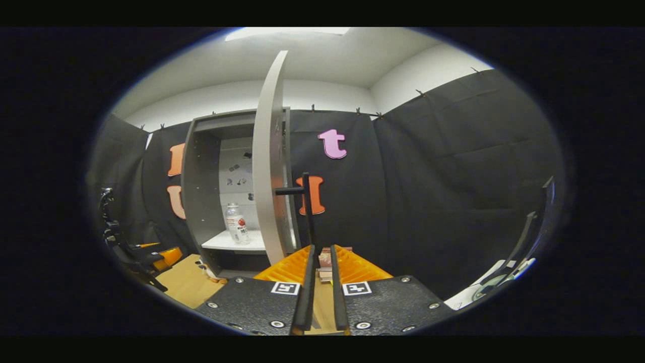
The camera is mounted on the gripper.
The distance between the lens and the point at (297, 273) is 3.5 in.
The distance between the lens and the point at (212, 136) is 20.8 in.
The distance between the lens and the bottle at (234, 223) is 13.9 in.
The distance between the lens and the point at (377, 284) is 2.4 in.
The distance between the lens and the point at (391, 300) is 1.9 in.
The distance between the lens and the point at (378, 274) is 3.1 in.
